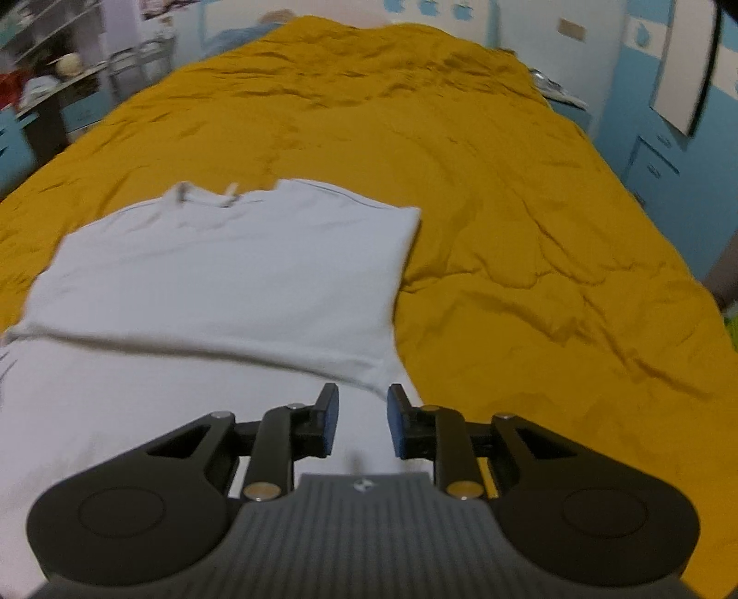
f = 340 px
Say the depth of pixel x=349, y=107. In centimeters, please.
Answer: About 66.6cm from the camera.
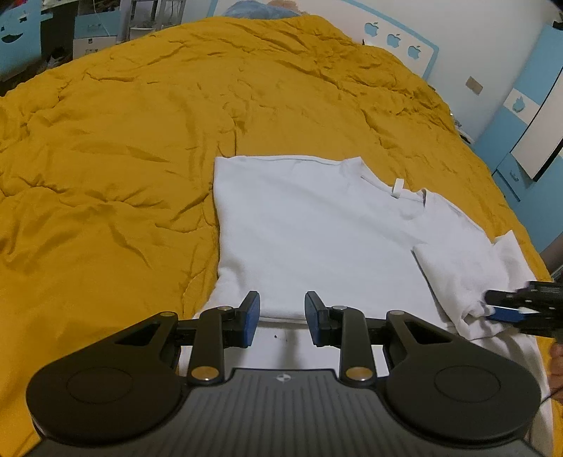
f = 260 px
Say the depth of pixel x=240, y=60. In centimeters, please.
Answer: About 65.4cm from the camera.
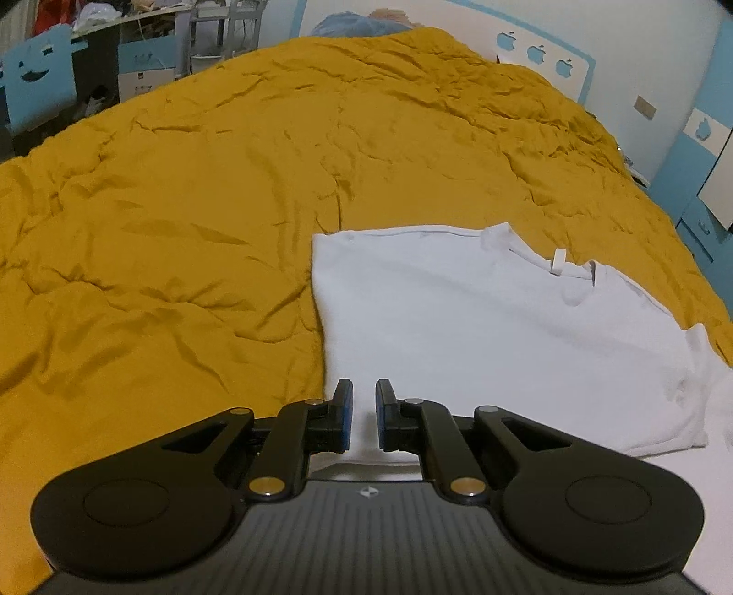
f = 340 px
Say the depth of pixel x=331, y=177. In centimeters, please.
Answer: About 38.2cm from the camera.
